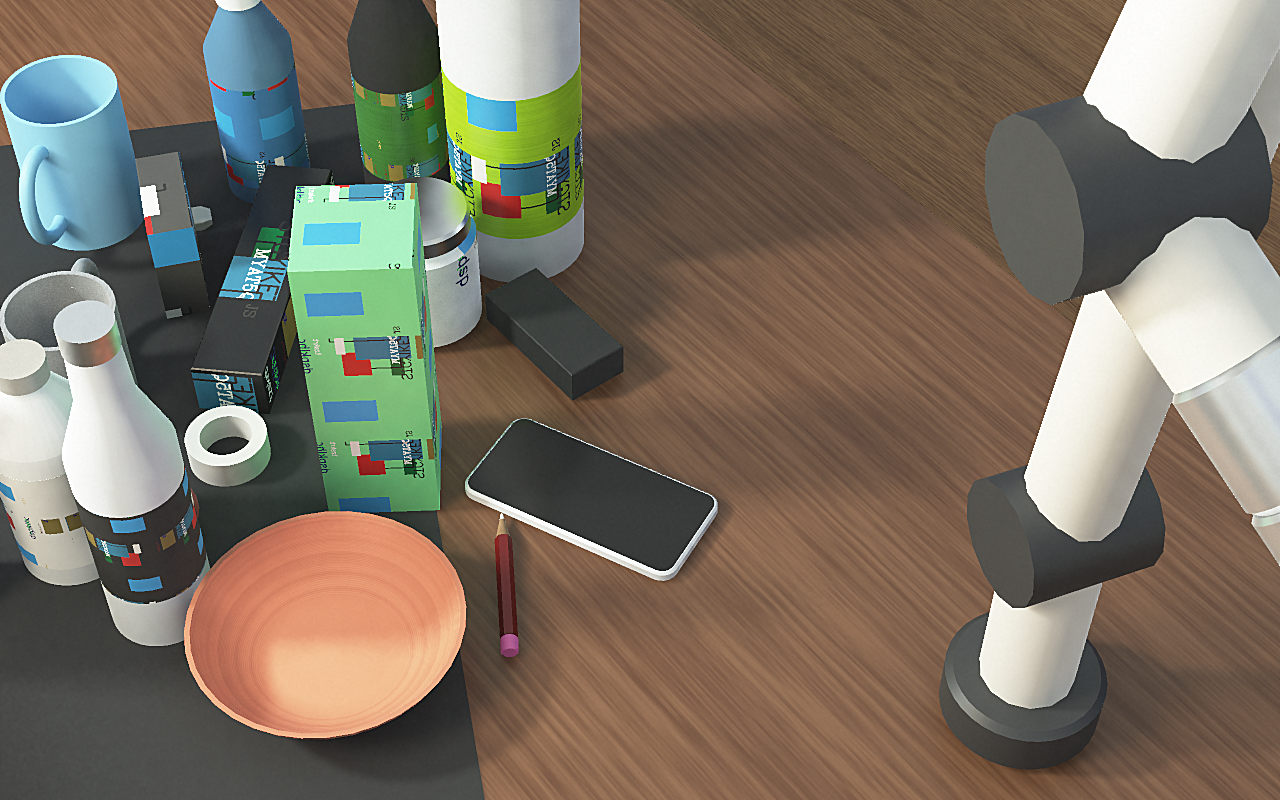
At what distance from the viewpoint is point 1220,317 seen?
66.0cm

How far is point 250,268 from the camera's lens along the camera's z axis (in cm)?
128.3

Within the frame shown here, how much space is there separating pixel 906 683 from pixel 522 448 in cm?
27.9

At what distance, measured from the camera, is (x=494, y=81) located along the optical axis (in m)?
1.21

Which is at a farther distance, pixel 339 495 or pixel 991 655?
pixel 339 495

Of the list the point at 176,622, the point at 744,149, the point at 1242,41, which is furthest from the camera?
the point at 744,149

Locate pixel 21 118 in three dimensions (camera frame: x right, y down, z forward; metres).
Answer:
(-0.415, -0.189, 1.324)

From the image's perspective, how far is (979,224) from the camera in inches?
100.04

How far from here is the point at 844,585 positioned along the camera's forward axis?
1.16 meters

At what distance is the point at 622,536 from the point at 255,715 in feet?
0.79

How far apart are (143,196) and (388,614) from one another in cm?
33.8

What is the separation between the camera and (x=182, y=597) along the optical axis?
1.10 metres

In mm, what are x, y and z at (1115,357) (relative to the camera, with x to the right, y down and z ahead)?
(204, -18, 845)

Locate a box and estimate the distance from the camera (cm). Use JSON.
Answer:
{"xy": [367, 345], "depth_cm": 108.6}

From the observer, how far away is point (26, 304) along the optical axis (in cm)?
121.6

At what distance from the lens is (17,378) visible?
3.446 ft

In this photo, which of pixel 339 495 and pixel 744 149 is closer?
pixel 339 495

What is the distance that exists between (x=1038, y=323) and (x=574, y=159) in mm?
325
